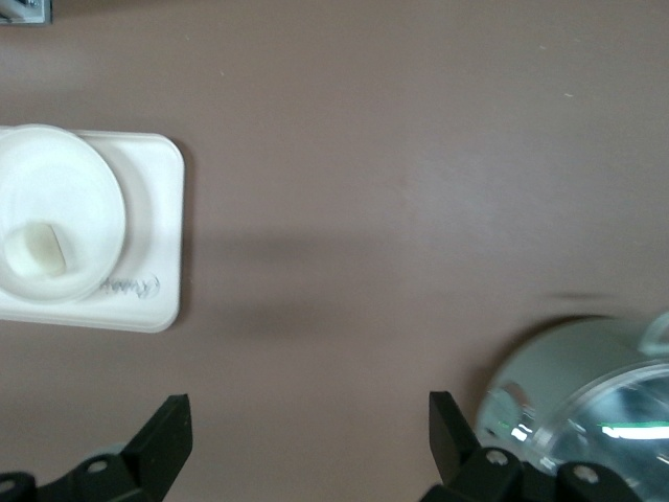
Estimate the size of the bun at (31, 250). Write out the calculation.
Actual span ≈ 5.6 cm
Edges: (24, 227), (41, 277)
Apparent span = √((41 - 24)² + (277 - 227)²) = 53 px
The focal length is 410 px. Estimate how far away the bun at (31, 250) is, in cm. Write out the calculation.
Distance = focal length × actual span / apparent span = 410 × 5.6 / 53 = 43.3 cm
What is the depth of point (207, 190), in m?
0.454
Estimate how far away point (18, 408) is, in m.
0.490
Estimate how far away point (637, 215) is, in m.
0.414
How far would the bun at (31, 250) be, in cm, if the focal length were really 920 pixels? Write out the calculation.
Distance = focal length × actual span / apparent span = 920 × 5.6 / 53 = 97.2 cm
